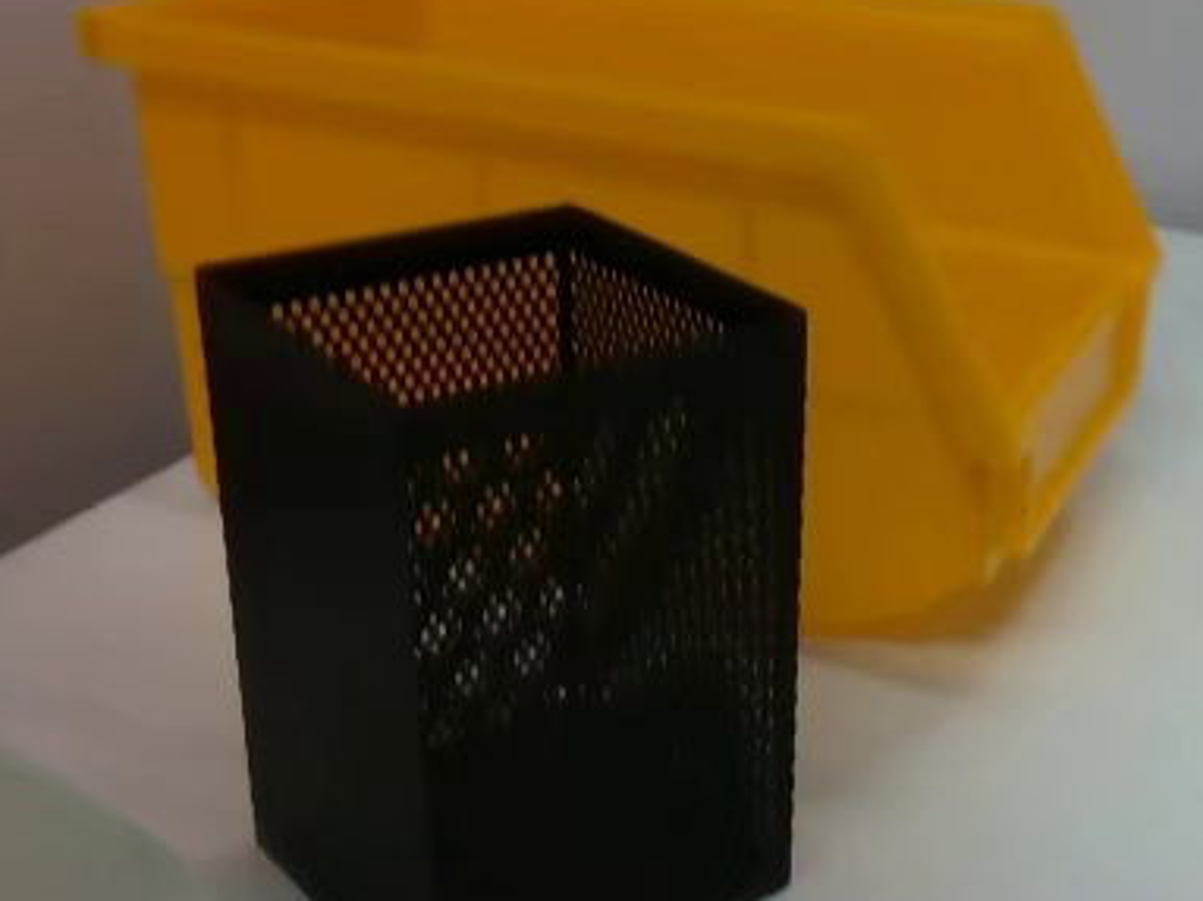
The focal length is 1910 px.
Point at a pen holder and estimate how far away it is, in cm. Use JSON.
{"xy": [510, 604], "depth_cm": 28.1}
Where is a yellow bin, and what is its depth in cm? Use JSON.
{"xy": [651, 164], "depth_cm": 37.9}
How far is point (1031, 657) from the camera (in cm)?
42.3
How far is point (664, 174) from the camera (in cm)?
37.9
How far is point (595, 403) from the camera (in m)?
0.275
